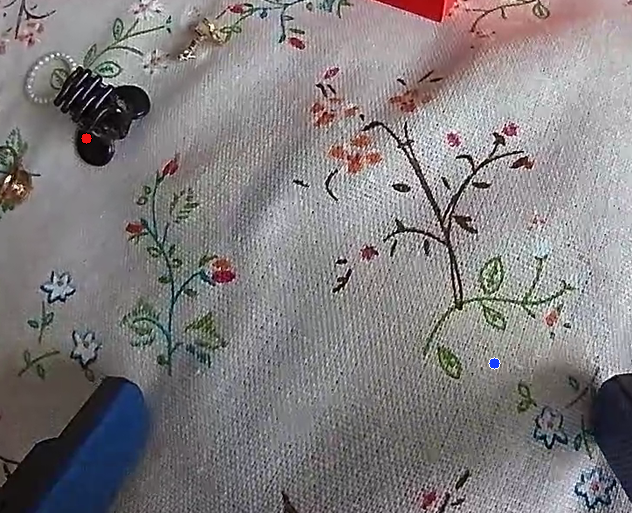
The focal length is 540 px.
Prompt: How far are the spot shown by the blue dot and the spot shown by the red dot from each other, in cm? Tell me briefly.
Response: Around 12.1 cm.

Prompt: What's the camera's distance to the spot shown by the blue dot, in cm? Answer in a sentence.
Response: That's 10.4 cm.

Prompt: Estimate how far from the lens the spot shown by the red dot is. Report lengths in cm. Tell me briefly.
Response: Around 14.0 cm.

